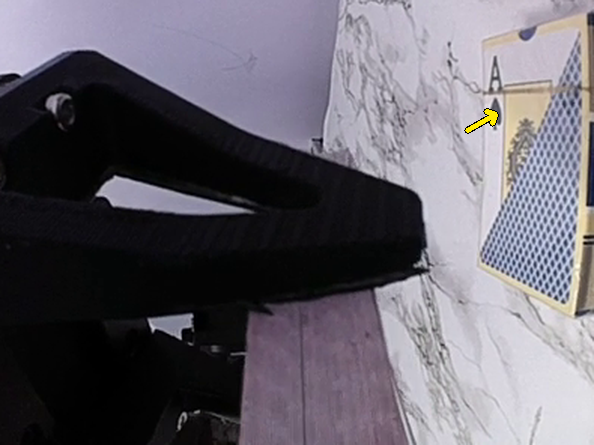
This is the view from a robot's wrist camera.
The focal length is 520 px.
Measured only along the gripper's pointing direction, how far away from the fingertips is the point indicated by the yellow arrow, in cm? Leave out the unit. 10.9
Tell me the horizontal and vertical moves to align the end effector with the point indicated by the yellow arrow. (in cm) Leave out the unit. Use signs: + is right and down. 8.2, -2.8
